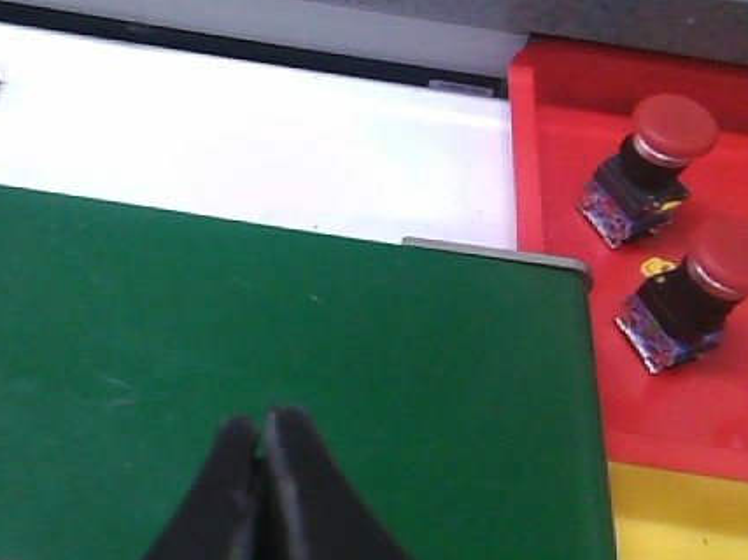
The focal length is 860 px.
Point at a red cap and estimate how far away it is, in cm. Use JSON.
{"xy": [675, 126], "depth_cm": 39.2}
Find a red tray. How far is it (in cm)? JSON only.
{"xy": [726, 413], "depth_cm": 39.1}
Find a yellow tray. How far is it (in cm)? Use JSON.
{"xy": [710, 546], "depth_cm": 35.6}
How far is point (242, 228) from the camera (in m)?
0.35
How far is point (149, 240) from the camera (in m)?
0.35
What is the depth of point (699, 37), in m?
0.45
